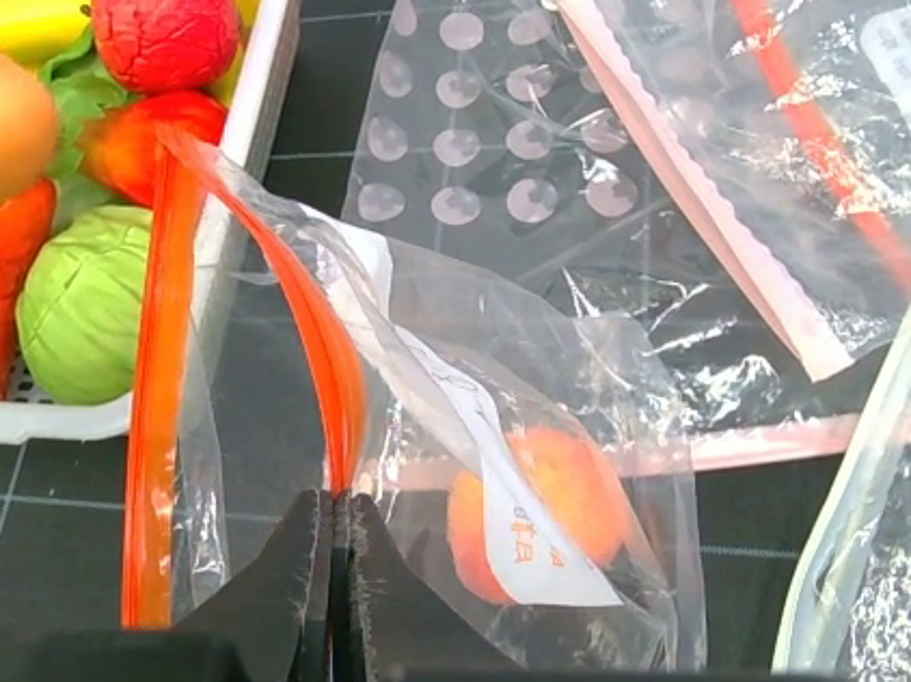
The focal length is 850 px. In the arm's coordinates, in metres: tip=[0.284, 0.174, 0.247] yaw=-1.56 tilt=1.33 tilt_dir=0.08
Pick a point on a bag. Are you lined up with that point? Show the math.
Bag: at (812, 63)
Where the gripper would land, going straight down: (332, 520)
Offset right in the image ~ 0.176 m
Offset up in the image ~ 0.271 m
Image right, in the arm's axes = (cos(yaw), sin(yaw)) = (cos(-1.56), sin(-1.56)) = (0.011, -1.000)
Image up, in the arm's axes = (-sin(yaw), cos(yaw)) = (1.000, 0.011)
Move = offset right * image right + offset up * image up = 0.176 * (0.011, -1.000) + 0.271 * (1.000, 0.011) = (0.273, -0.173) m
New position = tip + move = (0.284, 0.174) + (0.273, -0.173) = (0.557, 0.001) m
Distance to move = sqrt(0.273**2 + (-0.173)**2) = 0.323 m
Lined up (within 0.02 m)? 0.323 >= 0.02, so no
